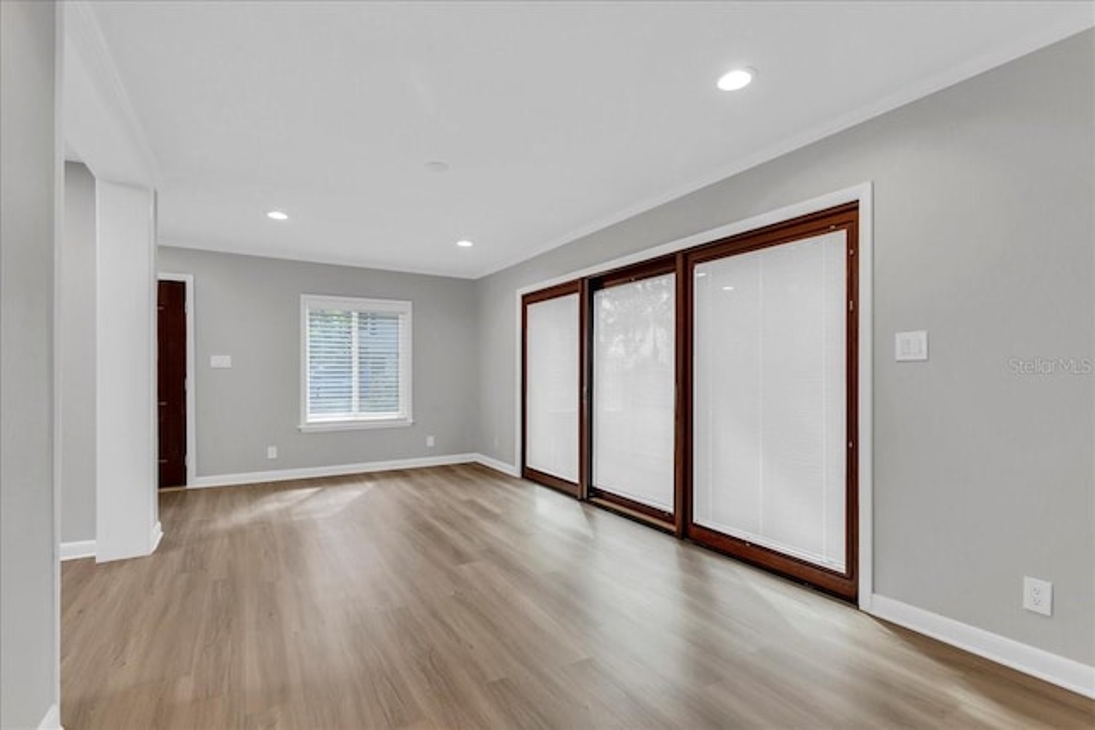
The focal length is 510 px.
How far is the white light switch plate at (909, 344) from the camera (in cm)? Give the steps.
Opposite edges: (894, 346), (928, 346)
Physical size ≈ 16.0 cm
Size in the image = 928 - 894 = 34 px
Distance from the camera = focal length · physical size / size in the image = 510 · 16.0 / 34 = 240.0 cm
